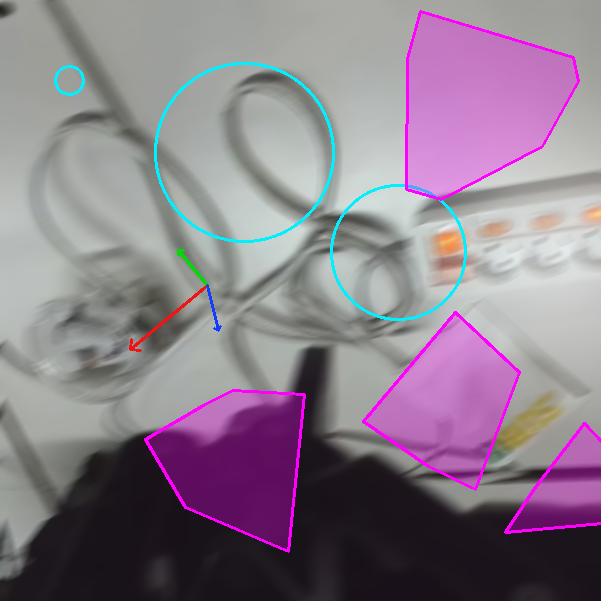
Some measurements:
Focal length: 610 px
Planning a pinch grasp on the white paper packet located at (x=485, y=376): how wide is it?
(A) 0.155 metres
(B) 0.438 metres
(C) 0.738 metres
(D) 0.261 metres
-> A
